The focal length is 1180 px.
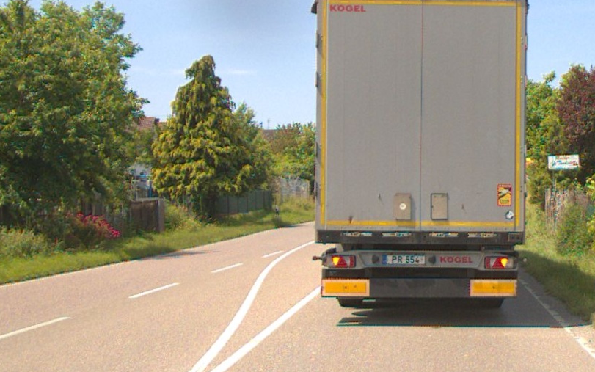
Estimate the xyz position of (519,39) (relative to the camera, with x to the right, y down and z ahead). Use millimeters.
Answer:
(2546, -1613, 13439)

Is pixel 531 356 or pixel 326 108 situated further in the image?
pixel 326 108

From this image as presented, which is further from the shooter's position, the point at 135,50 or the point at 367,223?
the point at 135,50

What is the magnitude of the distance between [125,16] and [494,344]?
63.4 metres

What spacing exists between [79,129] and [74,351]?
20592 millimetres

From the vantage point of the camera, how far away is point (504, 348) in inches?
474

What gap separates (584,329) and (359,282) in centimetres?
272

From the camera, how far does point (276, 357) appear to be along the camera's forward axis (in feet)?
37.8

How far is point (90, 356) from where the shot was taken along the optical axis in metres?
11.9

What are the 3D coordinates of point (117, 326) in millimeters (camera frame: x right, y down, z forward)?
(-2143, 1615, 14643)

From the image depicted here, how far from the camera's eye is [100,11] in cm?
7248

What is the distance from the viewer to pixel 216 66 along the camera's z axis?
190ft

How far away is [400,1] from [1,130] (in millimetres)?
20133

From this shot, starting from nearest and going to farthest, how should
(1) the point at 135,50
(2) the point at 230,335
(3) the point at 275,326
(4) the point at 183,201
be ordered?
(2) the point at 230,335 → (3) the point at 275,326 → (4) the point at 183,201 → (1) the point at 135,50

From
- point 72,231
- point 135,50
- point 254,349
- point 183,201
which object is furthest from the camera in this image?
point 135,50

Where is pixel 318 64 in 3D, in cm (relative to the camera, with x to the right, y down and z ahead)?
(24, -133, 1371)

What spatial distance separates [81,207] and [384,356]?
94.2ft

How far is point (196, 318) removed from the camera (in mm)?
15448

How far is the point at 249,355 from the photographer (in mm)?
11742

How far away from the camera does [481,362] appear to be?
11.0 m

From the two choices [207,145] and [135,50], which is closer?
[207,145]

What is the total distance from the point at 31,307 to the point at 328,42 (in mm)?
6564

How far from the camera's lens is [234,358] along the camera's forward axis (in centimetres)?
1155
